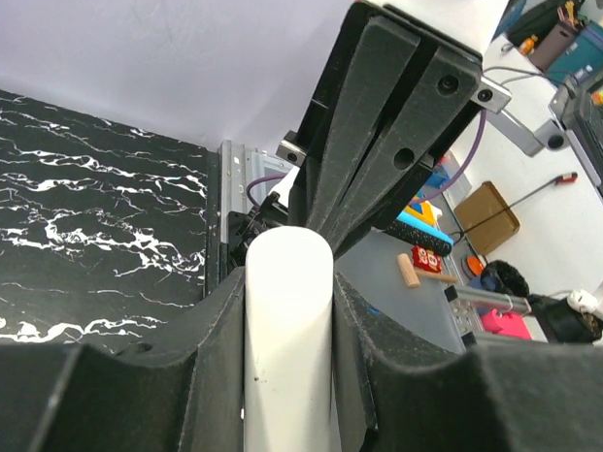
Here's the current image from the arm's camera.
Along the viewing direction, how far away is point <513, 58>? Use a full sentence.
The image puts point <513, 58> at a depth of 257.0 cm.
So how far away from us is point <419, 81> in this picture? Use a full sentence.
From where the picture was taken, point <419, 81> is about 15.2 cm away.
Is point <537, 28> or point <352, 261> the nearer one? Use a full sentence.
Of point <352, 261> and point <537, 28>, the one nearer the lens is point <352, 261>.
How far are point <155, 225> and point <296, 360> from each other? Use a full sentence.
Measured in 3D, the distance from point <155, 225> to point <296, 360> is 51.4 cm.
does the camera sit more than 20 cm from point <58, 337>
yes
